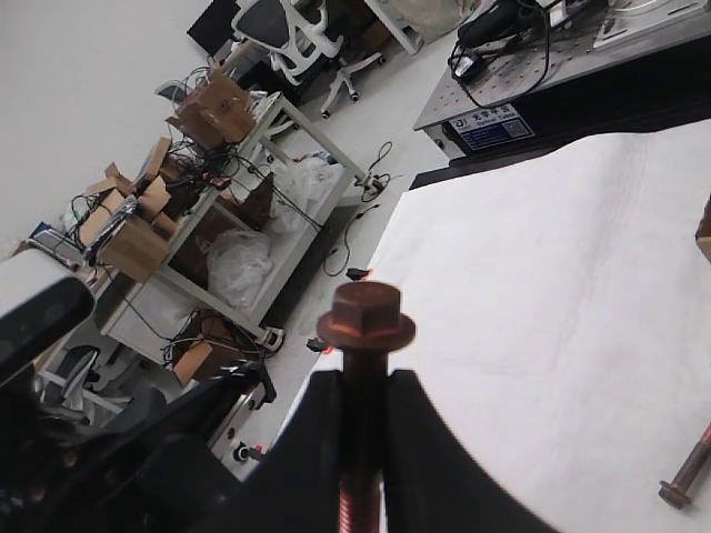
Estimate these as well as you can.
(1) depth from camera for point column 202, row 370
Solution: 244.7 centimeters
(2) I'd like to know which is nearer the camera: point column 94, row 83 or point column 624, row 418.
Solution: Point column 624, row 418
(3) Can you tell how far point column 356, row 37 is from the camera?
Solution: 433.0 centimeters
